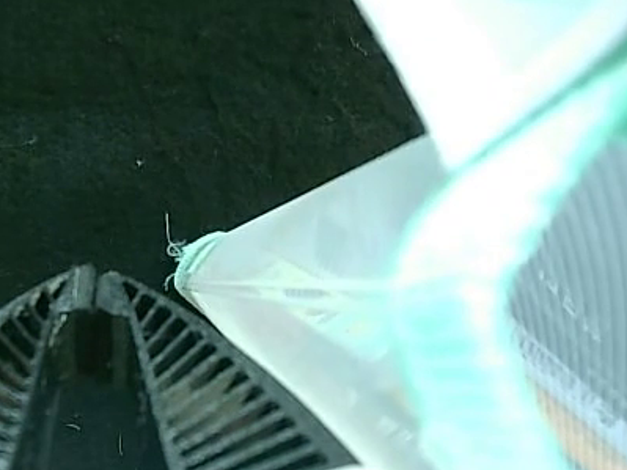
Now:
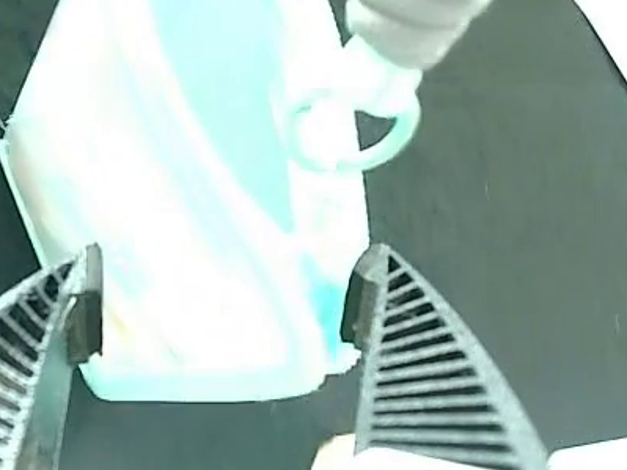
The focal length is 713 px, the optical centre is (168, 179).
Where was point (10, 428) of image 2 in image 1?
on the gripper
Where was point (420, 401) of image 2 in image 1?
on the gripper
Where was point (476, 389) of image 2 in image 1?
on the gripper
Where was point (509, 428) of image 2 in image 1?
on the gripper
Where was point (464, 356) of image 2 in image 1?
on the gripper
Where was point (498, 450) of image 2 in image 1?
on the gripper
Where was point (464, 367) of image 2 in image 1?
on the gripper
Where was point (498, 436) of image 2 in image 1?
on the gripper
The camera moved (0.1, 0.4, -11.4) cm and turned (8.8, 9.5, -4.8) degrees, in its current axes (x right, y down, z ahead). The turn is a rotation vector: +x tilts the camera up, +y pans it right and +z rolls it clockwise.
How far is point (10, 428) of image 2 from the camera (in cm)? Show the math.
Same point in image 1: it moves with the camera, so can't triangulate
Depth by eye ~ 9.8 cm
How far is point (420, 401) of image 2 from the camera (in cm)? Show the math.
Same point in image 1: it moves with the camera, so can't triangulate
Depth by eye ~ 9.7 cm
